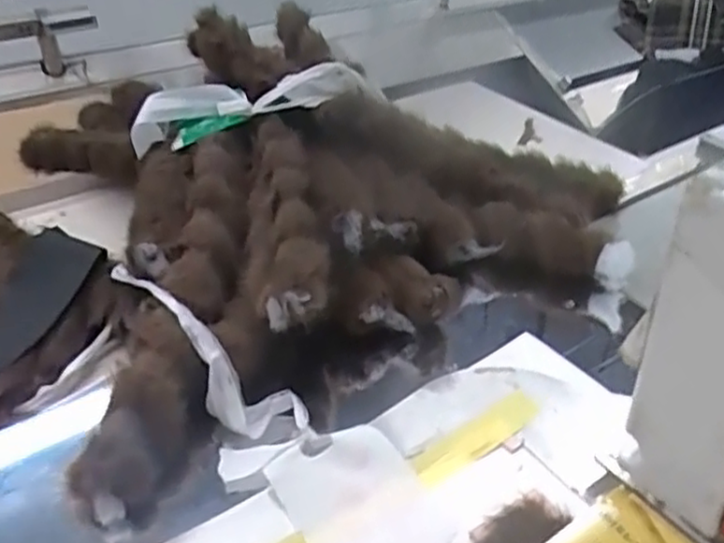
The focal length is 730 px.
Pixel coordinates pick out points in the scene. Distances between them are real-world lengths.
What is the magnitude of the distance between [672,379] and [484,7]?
1.326m

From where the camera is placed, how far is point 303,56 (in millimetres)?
667

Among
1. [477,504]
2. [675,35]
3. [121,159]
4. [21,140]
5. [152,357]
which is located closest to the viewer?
[477,504]

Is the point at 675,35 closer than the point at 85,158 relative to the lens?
No

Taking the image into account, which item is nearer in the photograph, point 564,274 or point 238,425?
point 238,425

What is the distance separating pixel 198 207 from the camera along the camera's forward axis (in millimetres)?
534

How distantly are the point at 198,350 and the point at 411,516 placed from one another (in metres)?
0.163

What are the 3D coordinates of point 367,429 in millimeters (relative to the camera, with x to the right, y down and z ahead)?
(4, 96, 444)

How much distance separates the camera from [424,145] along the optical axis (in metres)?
0.637

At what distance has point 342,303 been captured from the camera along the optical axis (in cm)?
48.0

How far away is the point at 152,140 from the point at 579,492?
437 mm

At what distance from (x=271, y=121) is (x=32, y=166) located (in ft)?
1.054

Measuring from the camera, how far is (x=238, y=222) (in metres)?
0.539

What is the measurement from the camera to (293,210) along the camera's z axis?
51.5 centimetres

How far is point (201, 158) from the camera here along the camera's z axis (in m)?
0.587

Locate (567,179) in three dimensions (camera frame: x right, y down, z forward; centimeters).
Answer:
(19.0, -8.5, 65.9)

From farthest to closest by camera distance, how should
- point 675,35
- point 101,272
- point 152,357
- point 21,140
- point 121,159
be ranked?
point 675,35, point 21,140, point 121,159, point 101,272, point 152,357

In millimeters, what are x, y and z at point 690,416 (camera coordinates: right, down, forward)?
(109, 48, 234)

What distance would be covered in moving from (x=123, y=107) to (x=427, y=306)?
49.1 cm

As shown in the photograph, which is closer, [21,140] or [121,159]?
[121,159]

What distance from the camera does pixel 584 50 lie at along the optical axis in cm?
146.0

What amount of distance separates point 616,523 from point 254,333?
0.242 meters

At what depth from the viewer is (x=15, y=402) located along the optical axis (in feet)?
1.597
